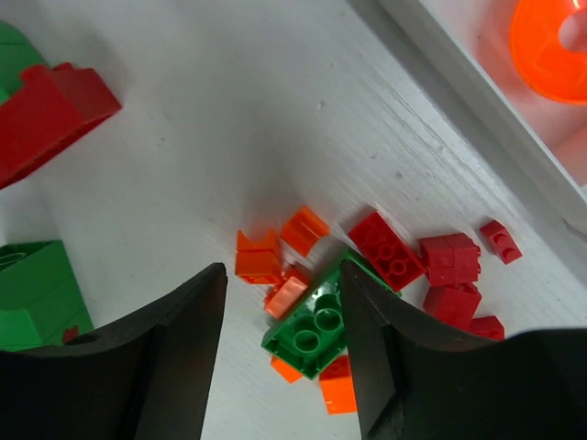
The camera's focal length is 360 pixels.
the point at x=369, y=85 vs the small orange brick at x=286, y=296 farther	The small orange brick at x=286, y=296.
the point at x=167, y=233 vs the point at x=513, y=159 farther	The point at x=167, y=233.
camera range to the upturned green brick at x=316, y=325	0.167 m.
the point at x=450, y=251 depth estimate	0.147 m.
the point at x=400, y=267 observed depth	0.151 m.
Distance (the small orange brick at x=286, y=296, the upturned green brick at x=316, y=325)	0.019 m.
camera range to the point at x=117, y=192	0.167 m.
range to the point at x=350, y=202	0.158 m.
